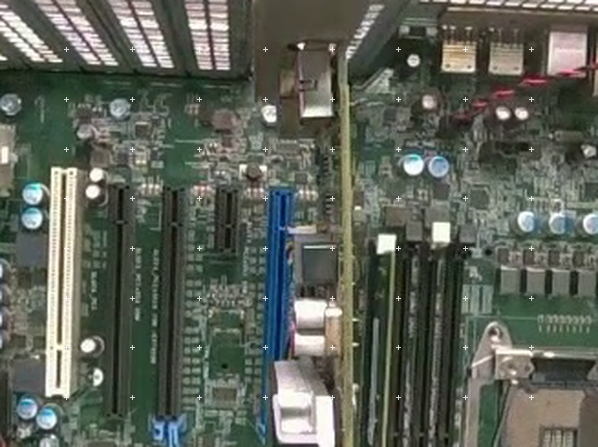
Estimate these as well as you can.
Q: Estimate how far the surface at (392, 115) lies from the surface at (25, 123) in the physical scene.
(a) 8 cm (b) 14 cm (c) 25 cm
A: b
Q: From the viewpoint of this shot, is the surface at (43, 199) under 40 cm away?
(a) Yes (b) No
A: a
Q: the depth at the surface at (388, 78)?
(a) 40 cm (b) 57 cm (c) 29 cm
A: c
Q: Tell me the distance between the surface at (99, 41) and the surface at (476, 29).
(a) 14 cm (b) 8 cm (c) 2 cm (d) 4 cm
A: a
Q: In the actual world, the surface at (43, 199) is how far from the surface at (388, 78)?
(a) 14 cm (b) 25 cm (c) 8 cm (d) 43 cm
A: a
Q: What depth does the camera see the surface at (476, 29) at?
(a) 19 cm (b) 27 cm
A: b
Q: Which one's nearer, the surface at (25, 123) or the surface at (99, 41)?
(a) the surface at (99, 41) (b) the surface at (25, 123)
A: a
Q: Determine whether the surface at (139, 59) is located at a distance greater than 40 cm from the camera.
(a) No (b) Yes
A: a
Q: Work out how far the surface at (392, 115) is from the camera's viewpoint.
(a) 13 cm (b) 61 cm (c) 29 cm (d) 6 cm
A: c
